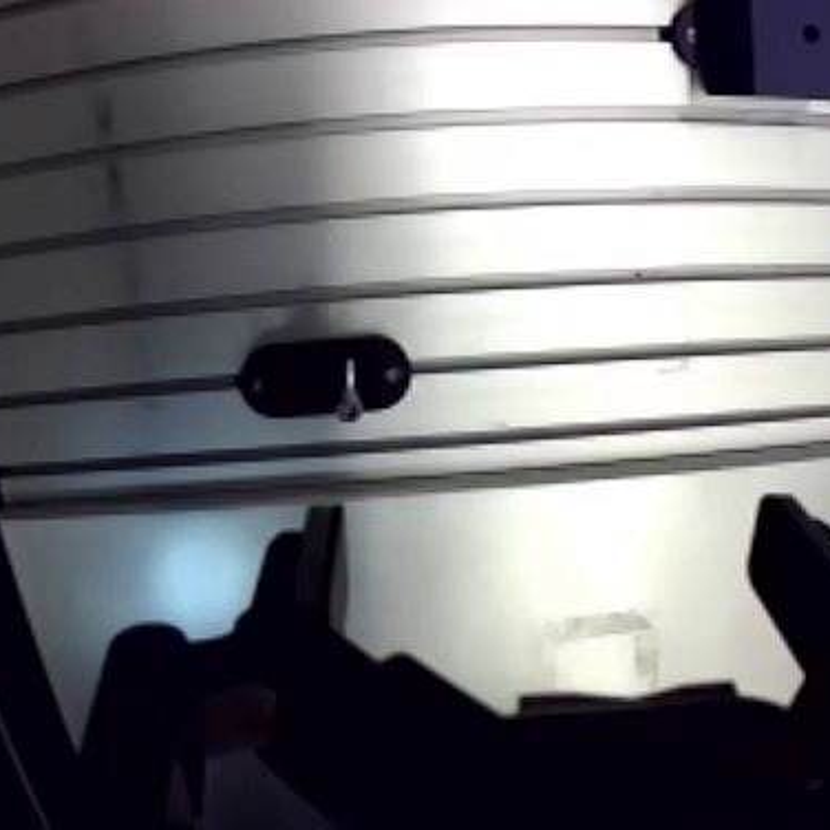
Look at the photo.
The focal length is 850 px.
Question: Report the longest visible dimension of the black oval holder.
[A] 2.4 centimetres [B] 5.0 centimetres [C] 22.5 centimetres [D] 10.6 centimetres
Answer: [D] 10.6 centimetres

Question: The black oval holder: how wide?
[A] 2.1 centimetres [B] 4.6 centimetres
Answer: [B] 4.6 centimetres

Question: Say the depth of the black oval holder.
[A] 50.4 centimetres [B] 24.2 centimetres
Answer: [A] 50.4 centimetres

